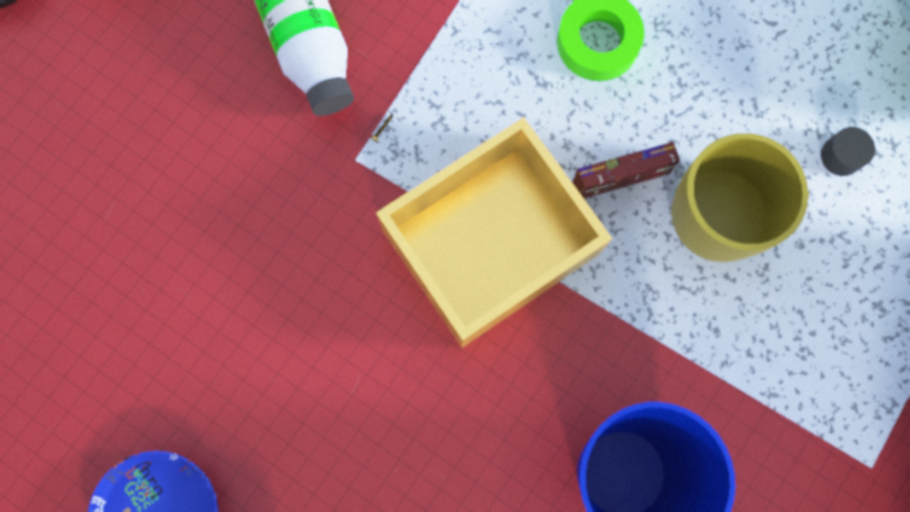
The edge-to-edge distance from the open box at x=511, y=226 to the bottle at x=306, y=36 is 83 mm.
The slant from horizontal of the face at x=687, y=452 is 83°.
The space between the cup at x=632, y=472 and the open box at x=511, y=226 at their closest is 91 mm.
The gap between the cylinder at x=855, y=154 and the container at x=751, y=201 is 45 mm.
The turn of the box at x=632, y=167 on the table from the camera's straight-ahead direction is 73°.
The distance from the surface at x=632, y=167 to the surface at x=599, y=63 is 83 mm.
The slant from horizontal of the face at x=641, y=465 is 0°.
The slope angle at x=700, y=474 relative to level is 83°.
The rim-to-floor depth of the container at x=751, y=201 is 60 mm.
